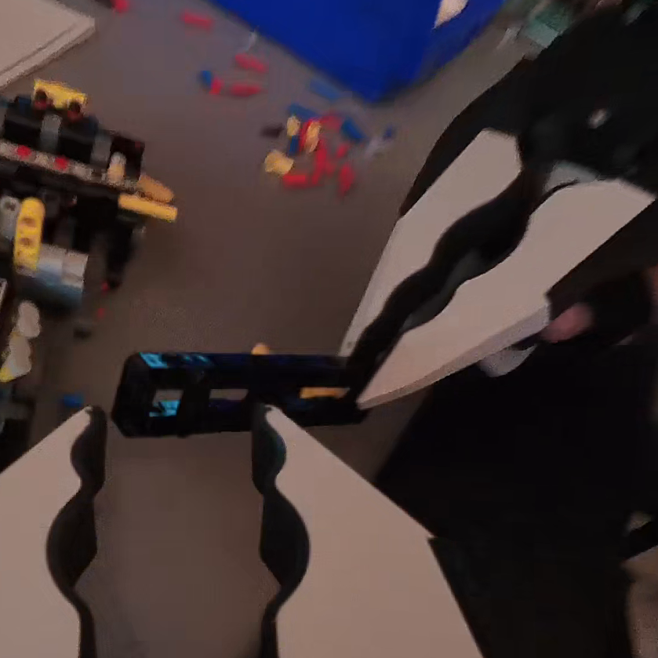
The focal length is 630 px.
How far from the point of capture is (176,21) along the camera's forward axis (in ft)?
1.632

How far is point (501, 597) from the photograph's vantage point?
8.92 inches

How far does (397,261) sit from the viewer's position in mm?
243

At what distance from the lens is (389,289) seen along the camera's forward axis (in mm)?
237

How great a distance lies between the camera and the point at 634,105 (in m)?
0.242

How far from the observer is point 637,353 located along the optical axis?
401 millimetres

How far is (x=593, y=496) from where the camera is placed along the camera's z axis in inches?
11.43

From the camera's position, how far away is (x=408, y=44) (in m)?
0.506

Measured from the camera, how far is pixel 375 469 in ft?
0.899
